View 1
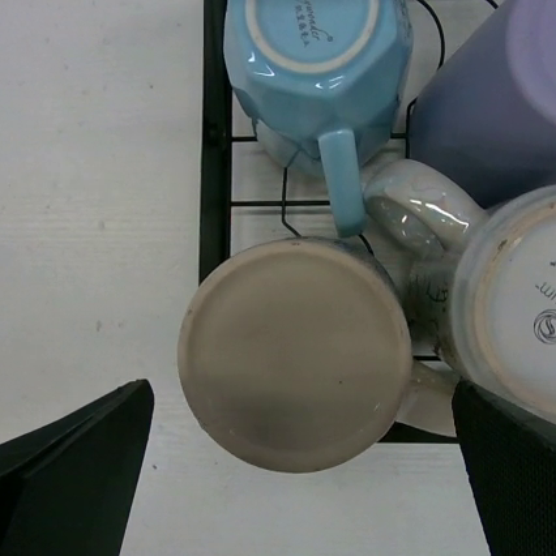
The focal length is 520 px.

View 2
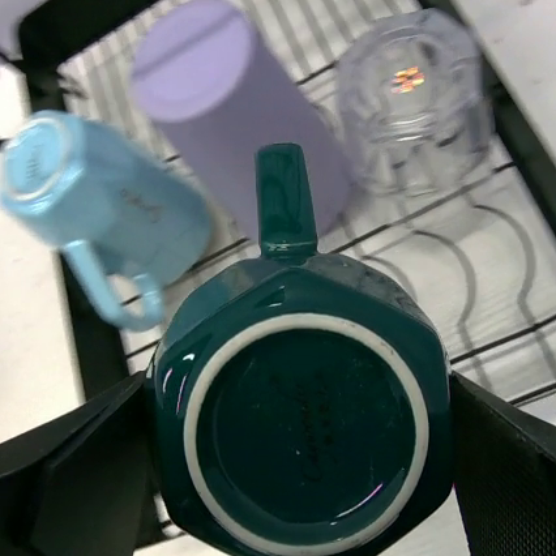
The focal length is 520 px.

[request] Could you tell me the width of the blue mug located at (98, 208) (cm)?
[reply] around 7.2cm
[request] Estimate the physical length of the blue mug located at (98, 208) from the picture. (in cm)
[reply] around 12.2cm
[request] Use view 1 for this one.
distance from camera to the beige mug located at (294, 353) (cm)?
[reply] around 16.0cm
